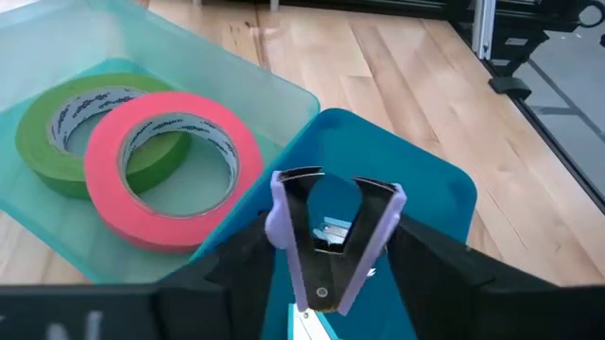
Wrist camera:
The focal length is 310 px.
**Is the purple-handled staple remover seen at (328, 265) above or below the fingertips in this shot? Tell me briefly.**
The purple-handled staple remover seen at (328, 265) appears below the fingertips in the shot.

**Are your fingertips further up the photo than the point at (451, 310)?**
Yes.

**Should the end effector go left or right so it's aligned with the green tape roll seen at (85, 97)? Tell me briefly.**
Left, as far as I can tell.

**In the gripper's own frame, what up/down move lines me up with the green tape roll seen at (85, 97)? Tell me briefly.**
It's 2.8cm up in the gripper's frame.

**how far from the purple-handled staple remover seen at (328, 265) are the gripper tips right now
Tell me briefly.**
That's about 2.0cm.

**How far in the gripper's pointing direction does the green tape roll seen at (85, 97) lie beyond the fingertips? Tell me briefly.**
About 16.8cm, forward only.

